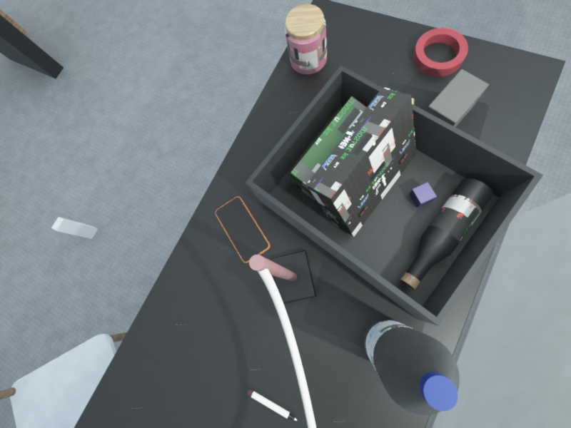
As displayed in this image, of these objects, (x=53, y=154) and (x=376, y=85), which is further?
(x=53, y=154)

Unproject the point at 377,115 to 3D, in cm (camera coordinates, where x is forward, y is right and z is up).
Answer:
(52.3, 15.3, 16.5)

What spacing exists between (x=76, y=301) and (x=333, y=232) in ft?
5.450

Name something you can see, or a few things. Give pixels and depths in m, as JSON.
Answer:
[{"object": "bottle", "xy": [448, 228], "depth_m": 0.563}, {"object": "box", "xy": [366, 161], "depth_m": 0.514}, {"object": "phone", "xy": [242, 229], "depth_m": 0.682}]

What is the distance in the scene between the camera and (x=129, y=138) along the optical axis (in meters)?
1.895

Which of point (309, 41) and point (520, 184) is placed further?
point (309, 41)

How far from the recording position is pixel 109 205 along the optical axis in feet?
5.912

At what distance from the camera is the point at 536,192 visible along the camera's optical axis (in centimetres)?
146.2

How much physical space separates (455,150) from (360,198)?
0.206 meters

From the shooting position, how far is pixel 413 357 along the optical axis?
1.121 feet

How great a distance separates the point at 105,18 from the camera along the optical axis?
217.8 centimetres

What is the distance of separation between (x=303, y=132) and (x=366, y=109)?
0.146 m

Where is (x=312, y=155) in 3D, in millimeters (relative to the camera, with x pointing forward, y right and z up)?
(613, 54, 116)

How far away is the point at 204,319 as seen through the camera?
2.147 feet

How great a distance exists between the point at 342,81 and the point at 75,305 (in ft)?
5.890

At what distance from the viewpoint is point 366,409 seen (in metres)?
0.569

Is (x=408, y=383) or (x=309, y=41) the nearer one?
(x=408, y=383)

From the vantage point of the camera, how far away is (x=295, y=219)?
0.553 m
